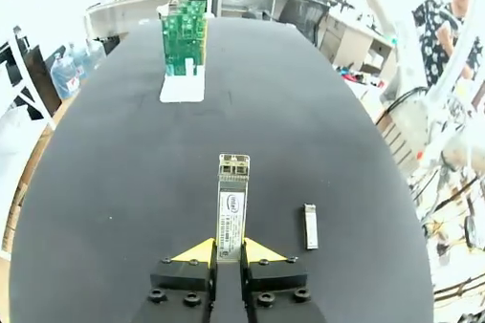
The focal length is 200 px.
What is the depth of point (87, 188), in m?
0.227
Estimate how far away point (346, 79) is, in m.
1.629
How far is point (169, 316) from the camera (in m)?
0.052
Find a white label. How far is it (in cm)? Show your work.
Pixel: (231, 201)
Edges: (218, 225), (242, 227)
Apparent span = sqrt((242 - 218)**2 + (227 - 225)**2) = 24 px
Actual span ~ 1.2 cm
Depth = focal length * actual span / apparent span = 200 * 1.2 / 24 = 10.0 cm
